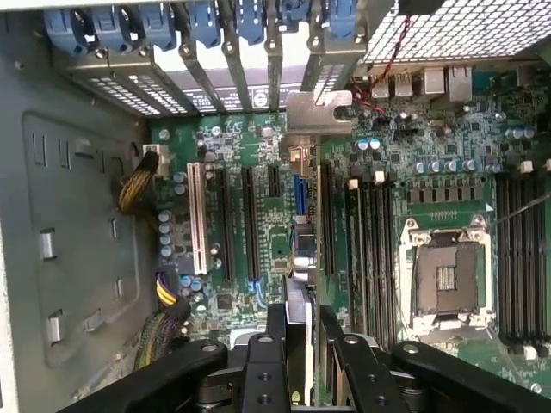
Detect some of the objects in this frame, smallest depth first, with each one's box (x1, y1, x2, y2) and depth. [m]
1. blue plastic clip: [44, 9, 88, 56], 0.142 m
2. blue plastic clip: [139, 3, 177, 51], 0.143 m
3. blue plastic clip: [328, 0, 356, 40], 0.144 m
4. blue plastic clip: [235, 0, 265, 46], 0.144 m
5. blue plastic clip: [185, 1, 221, 48], 0.144 m
6. blue plastic clip: [91, 6, 133, 54], 0.144 m
7. red wire: [351, 15, 412, 114], 0.257 m
8. white PCI slot: [187, 163, 210, 274], 0.257 m
9. blue plastic clip: [247, 281, 257, 293], 0.262 m
10. black RAM slot: [268, 165, 281, 198], 0.263 m
11. black RAM slot: [321, 163, 336, 276], 0.266 m
12. black RAM slot: [242, 167, 260, 280], 0.267 m
13. black RAM slot: [215, 170, 234, 282], 0.268 m
14. black RAM slot: [344, 184, 361, 330], 0.271 m
15. green motherboard: [152, 73, 551, 397], 0.272 m
16. black RAM slot: [496, 175, 549, 345], 0.274 m
17. CPU socket: [399, 215, 495, 339], 0.275 m

